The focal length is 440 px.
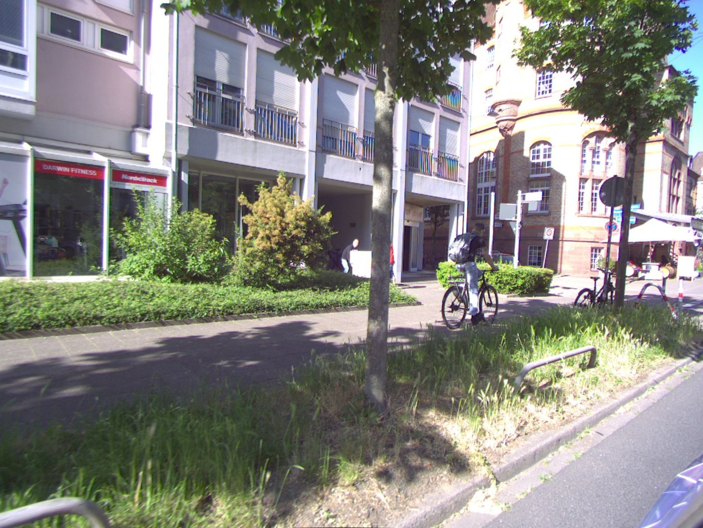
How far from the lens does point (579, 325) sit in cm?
645

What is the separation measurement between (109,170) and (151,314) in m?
4.72

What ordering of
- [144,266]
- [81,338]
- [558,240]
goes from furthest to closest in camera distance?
[558,240]
[144,266]
[81,338]

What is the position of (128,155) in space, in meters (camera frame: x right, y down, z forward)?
(-5.79, -2.70, 11.14)

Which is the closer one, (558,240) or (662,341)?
(662,341)

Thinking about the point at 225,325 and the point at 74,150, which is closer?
the point at 225,325

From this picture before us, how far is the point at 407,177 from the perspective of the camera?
635 inches

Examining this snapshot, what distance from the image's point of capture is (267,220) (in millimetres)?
7808

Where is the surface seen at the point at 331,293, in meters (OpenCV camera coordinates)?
(-0.41, 0.57, 8.79)

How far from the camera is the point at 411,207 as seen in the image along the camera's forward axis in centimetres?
1971

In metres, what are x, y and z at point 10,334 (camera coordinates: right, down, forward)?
(-4.05, 0.80, 5.08)

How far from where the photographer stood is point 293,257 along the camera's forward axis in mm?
8215

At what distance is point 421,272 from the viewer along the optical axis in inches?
761

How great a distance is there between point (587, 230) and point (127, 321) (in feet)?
98.4

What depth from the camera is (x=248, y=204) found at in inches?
307

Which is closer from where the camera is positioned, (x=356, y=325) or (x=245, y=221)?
(x=356, y=325)

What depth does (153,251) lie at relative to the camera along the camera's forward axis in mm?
7604

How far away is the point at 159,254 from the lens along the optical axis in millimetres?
7606

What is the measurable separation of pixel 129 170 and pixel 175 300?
440 centimetres

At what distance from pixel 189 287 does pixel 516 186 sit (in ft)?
99.8

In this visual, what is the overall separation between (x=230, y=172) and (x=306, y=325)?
25.7ft

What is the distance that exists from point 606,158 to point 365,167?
22599 millimetres

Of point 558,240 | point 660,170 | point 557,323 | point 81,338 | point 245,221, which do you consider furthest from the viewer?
point 660,170
